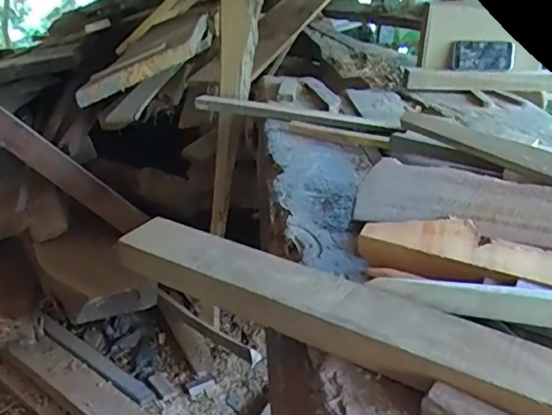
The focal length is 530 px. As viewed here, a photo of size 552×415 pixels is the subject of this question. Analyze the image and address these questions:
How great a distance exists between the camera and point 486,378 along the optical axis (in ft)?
1.416

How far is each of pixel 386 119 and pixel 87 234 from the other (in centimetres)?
92.1

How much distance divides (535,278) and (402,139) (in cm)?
46.2

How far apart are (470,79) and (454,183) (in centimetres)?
67.6

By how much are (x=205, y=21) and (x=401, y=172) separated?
3.006 feet

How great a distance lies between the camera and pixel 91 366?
53.78 inches

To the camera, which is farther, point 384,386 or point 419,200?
point 419,200

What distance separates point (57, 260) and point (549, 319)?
4.398 feet

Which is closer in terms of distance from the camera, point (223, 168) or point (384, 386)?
point (384, 386)

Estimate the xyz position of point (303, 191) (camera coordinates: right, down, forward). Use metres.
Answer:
(0.043, -0.025, 0.831)

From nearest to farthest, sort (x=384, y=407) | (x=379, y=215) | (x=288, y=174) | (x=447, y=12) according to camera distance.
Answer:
(x=384, y=407)
(x=379, y=215)
(x=288, y=174)
(x=447, y=12)

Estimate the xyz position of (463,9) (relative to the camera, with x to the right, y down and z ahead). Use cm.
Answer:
(45.0, -47.4, 127.4)

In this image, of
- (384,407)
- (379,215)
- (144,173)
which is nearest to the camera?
(384,407)

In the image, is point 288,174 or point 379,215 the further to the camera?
point 288,174

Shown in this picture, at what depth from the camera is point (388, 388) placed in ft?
1.538

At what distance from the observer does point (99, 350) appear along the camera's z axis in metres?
1.462

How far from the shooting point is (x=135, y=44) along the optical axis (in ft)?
4.716

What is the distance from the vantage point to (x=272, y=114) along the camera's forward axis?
1.202m

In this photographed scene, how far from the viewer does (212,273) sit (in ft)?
1.826

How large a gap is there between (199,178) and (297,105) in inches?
20.97

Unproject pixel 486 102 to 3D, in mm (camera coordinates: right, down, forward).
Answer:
(500, -249, 1260)

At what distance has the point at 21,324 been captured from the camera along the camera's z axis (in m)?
1.339

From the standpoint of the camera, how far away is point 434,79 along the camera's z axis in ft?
4.386
